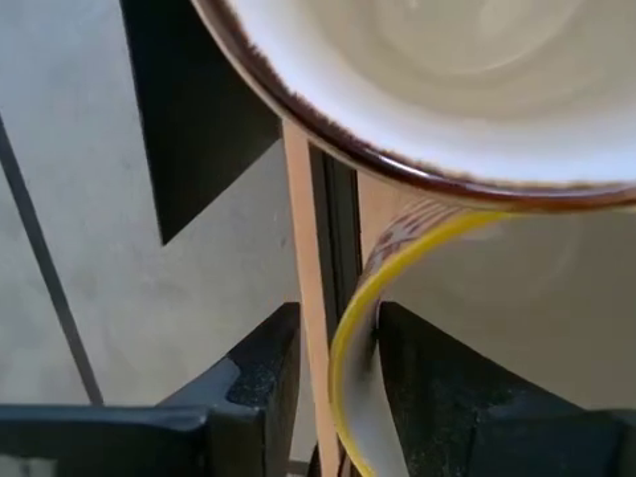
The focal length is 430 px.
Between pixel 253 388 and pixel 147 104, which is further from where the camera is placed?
pixel 147 104

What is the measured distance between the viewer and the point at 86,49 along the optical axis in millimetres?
1052

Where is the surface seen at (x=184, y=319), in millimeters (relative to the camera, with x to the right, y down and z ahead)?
(-410, 250, 1292)

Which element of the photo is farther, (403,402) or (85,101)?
(85,101)

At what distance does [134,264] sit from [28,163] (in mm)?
428

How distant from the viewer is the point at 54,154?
1.184 meters

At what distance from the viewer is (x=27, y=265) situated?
1368 mm

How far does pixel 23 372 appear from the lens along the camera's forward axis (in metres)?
1.576

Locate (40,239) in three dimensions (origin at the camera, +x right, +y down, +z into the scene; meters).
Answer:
(-0.883, 0.002, 1.312)

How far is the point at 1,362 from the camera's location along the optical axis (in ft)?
5.201

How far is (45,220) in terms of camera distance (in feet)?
4.205

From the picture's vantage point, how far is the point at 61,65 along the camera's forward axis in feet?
3.551

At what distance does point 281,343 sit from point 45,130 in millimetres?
1365

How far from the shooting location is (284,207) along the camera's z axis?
1.086 metres

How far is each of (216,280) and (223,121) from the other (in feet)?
2.561

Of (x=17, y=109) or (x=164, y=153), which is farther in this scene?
(x=17, y=109)

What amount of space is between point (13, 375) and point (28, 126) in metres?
1.017
